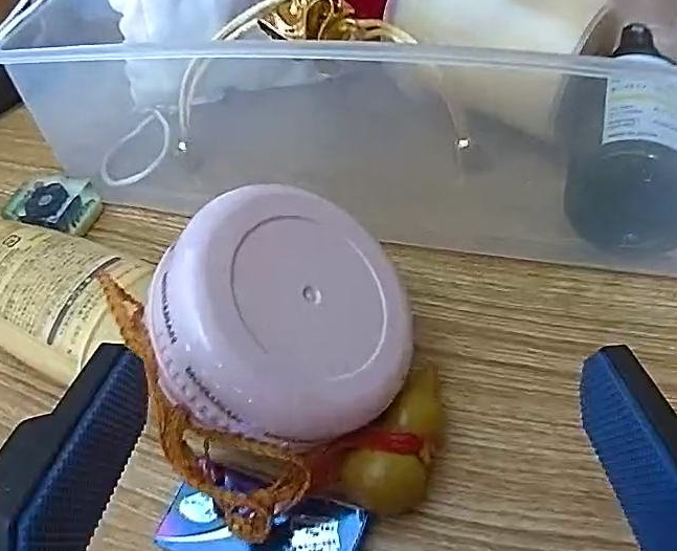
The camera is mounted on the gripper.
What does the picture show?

A gripper is over a wooden surface with a round pink container, a small gourd-shaped object and other items, in front of a clear plastic bin.

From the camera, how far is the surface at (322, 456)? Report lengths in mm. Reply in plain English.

Roughly 144 mm.

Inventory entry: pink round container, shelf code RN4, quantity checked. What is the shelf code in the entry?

RN4

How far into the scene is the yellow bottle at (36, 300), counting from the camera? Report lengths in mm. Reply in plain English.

Close to 183 mm.

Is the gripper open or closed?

Open

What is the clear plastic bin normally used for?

It is used for storing and organizing things.

